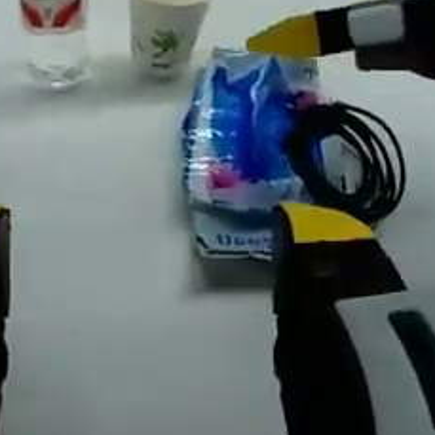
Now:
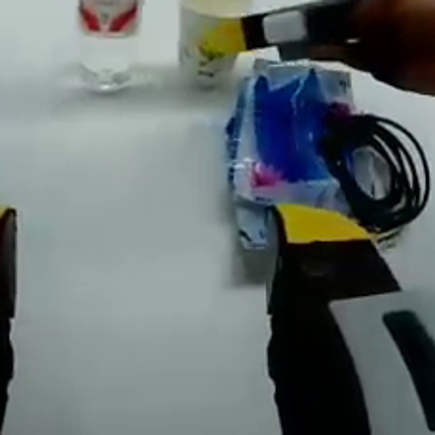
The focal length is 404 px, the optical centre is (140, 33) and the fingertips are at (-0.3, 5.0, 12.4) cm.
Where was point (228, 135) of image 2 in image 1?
[184, 132]
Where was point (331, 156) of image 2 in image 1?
[295, 151]
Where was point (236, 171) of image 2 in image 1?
[192, 172]
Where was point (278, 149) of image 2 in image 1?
[237, 145]
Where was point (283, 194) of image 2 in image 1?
[243, 196]
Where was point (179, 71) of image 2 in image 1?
[132, 64]
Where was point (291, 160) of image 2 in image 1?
[252, 158]
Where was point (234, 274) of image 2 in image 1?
[193, 281]
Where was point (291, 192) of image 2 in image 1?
[251, 193]
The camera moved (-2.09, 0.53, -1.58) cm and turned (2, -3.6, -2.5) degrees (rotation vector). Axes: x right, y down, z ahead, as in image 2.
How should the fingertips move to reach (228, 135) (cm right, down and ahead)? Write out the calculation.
Same point in image 1: (184, 132)
Lens distortion: too large to triangulate
Depth ~ 31.3 cm
Right of the camera ~ 7.2 cm
Down from the camera ~ 8.3 cm
From the fingertips = (right, down, depth) - fingertips = (7.2, 8.3, 31.3) - (-0.3, 5.0, 12.4) = (7.5, 3.3, 18.9) cm
Would the fingertips close on that exact spot? no
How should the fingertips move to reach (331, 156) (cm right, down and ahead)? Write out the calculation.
Same point in image 1: (295, 151)
Lens distortion: too large to triangulate
Depth ~ 27.1 cm
Right of the camera ~ 14.5 cm
Down from the camera ~ 9.3 cm
From the fingertips = (right, down, depth) - fingertips = (14.5, 9.3, 27.1) - (-0.3, 5.0, 12.4) = (14.8, 4.3, 14.7) cm
Would the fingertips close on that exact spot? no
